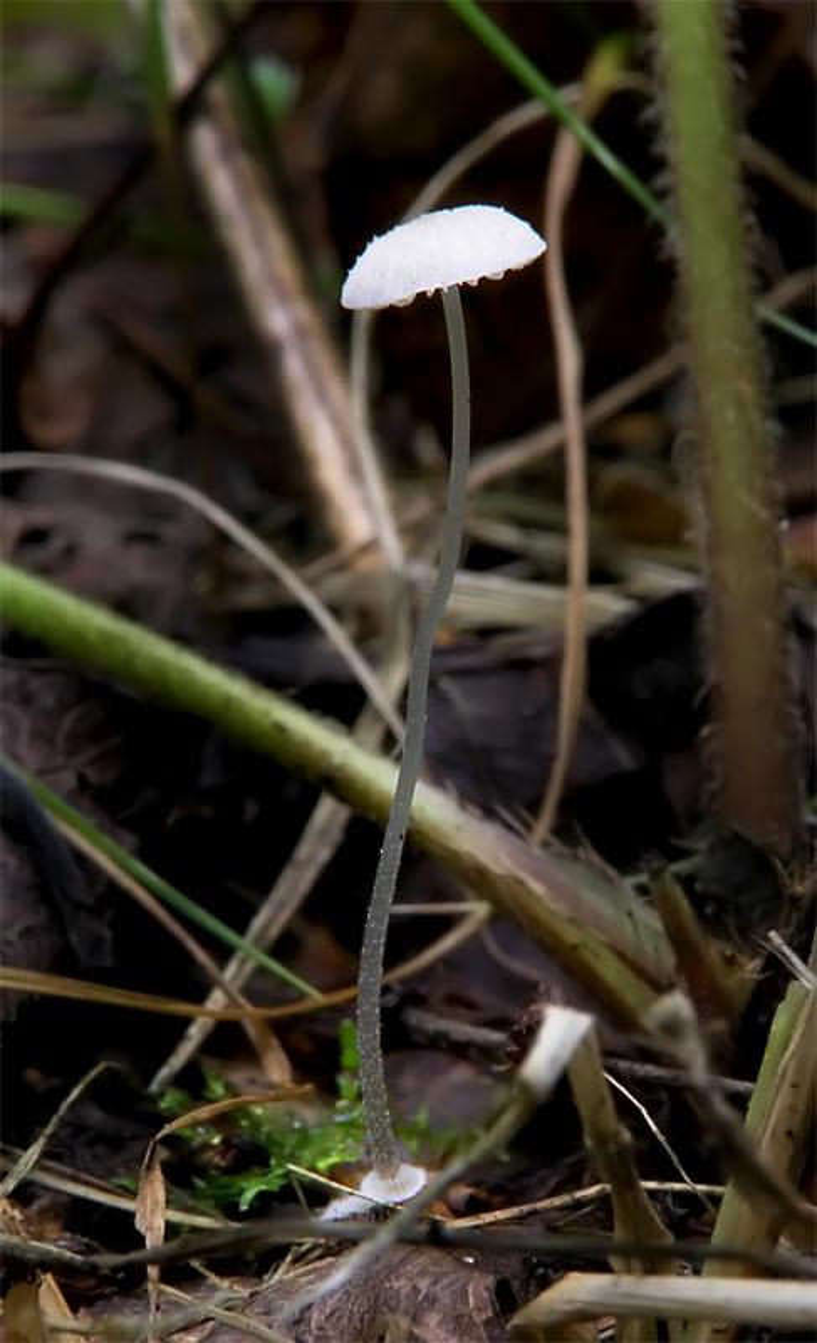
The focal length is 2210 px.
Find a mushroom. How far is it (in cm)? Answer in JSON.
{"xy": [388, 286], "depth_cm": 9.4}
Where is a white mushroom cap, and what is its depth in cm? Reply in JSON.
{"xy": [440, 256], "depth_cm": 9.4}
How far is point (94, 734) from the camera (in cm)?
13.7
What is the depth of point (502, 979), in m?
0.131
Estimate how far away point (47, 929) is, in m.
0.124
